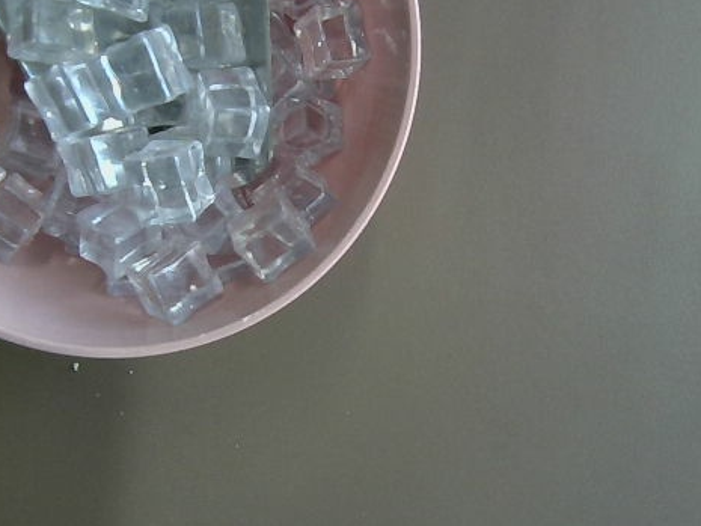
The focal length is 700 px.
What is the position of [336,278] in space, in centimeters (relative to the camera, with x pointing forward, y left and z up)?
(32.6, 0.6, -0.7)

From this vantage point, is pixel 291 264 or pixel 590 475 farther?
pixel 590 475

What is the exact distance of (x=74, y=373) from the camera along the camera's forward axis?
0.320m

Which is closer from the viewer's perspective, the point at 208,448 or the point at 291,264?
the point at 291,264

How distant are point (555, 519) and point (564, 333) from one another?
3.65 inches

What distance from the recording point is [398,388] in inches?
13.20

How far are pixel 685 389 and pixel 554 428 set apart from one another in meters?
0.068

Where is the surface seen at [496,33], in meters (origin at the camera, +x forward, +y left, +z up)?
(0.322, -0.067, 0.105)

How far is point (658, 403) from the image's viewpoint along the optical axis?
34.9cm

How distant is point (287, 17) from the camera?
0.876 ft

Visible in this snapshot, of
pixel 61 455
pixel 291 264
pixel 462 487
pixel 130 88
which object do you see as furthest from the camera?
pixel 462 487

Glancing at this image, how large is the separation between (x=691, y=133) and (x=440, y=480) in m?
0.204

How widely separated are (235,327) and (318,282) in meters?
0.100

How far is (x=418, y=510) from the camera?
34.3cm

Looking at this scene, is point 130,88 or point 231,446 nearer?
point 130,88

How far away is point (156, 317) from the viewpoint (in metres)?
0.248

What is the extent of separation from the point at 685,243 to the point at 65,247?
0.928 feet

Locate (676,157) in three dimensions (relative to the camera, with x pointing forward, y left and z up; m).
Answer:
(0.337, -0.154, 0.050)

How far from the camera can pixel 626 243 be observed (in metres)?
0.339

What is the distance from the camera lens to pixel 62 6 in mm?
221

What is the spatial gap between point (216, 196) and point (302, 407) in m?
0.131

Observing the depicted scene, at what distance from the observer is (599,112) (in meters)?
0.331

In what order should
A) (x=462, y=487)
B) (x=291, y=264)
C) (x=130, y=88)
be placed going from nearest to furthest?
(x=130, y=88), (x=291, y=264), (x=462, y=487)
